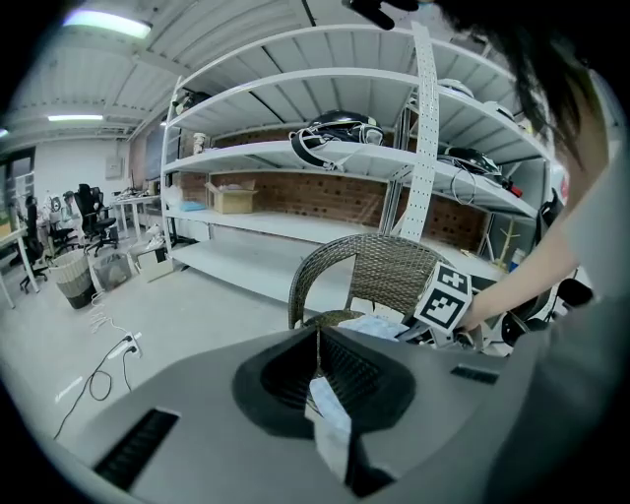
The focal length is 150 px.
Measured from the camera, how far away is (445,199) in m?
1.011

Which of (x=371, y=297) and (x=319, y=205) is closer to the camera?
(x=371, y=297)

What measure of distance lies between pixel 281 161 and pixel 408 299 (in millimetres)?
1135

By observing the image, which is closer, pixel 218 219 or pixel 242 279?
pixel 218 219

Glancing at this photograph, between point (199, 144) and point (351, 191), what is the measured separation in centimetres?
129.2

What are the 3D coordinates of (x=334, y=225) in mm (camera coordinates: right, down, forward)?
(127, -185, 1013)

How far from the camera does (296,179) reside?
130.3 cm

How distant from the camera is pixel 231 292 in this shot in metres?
1.116

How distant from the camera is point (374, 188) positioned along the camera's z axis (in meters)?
1.165

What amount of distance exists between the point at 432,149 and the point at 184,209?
1.702 metres

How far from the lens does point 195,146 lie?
78.4 centimetres

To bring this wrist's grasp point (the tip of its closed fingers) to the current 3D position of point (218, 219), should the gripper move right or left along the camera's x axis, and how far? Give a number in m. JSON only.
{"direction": "left", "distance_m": 0.665}

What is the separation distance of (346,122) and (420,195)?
0.476m

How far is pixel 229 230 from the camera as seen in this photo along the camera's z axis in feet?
5.489

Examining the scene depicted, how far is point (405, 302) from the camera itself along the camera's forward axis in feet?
1.609

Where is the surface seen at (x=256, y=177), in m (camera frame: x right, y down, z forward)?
(-0.617, -0.780, 1.390)

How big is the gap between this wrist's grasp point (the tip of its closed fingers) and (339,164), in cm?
59.9

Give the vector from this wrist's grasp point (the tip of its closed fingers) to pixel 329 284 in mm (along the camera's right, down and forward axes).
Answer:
(94, 194, 999)

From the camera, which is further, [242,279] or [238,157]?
[242,279]

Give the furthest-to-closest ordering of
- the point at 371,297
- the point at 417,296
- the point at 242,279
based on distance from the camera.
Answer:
the point at 242,279
the point at 371,297
the point at 417,296

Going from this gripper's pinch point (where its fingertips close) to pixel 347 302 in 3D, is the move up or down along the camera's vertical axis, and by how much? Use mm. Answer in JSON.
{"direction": "down", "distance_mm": 151}

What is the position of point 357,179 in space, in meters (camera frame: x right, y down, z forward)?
(0.360, -0.627, 1.175)

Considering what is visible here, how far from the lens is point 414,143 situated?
0.919 metres

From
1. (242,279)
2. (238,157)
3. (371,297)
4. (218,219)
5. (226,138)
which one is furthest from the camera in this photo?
(226,138)

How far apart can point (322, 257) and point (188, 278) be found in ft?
4.702

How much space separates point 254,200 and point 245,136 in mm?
722

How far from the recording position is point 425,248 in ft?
1.531
